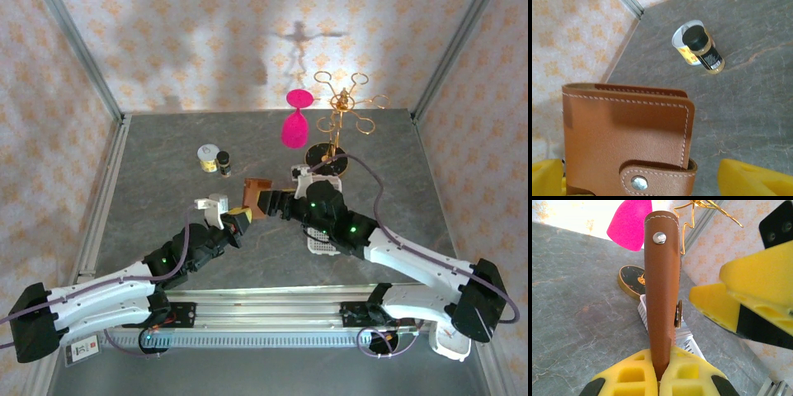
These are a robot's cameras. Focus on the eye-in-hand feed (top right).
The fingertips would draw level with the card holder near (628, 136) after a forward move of 0.020 metres.
